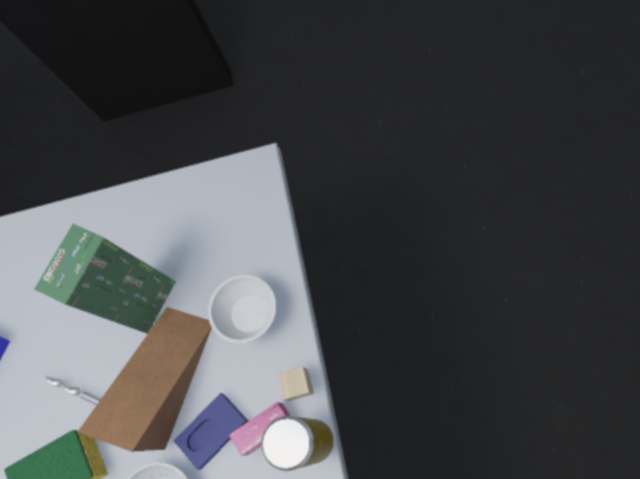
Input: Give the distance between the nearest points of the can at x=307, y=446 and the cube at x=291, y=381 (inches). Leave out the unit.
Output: 1
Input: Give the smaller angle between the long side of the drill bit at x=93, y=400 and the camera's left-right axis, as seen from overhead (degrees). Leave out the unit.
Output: 24
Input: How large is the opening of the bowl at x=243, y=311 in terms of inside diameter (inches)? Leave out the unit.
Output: 3
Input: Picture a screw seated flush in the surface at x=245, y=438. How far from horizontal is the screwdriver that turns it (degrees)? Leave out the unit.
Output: 90
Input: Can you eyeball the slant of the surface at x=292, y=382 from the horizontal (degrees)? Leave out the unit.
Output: 0
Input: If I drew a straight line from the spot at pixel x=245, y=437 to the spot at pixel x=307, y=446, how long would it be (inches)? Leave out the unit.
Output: 6
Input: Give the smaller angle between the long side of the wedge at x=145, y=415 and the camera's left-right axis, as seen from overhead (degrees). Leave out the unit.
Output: 71
